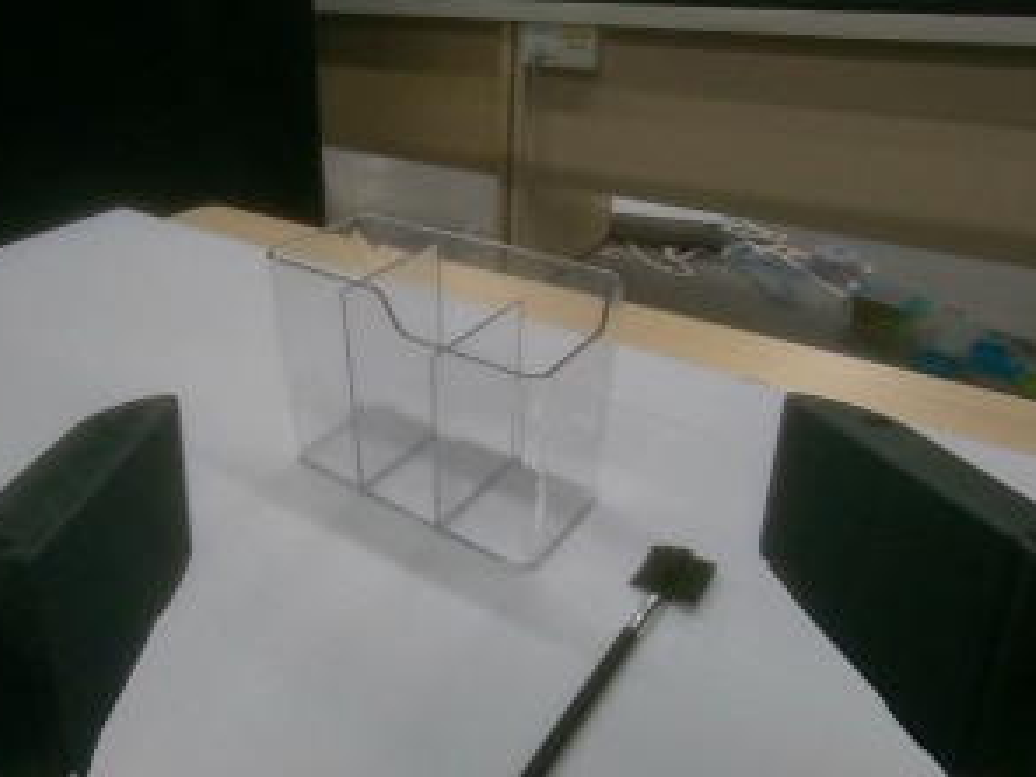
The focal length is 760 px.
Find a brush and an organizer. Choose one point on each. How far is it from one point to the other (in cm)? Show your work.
Brush: pixel (673, 575), depth ~ 28.4 cm
Organizer: pixel (498, 428), depth ~ 25.9 cm
Difference in the image plane ~ 8.9 cm
Depth difference = 28.4 - 25.9 = 2.5 cm
Total distance = sqrt(difference in the image plane**2 + depth difference**2) = sqrt(8.9**2 + 2.5**2) = 9.2 cm
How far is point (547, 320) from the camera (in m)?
0.302
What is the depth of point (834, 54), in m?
1.366
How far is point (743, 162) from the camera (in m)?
1.558
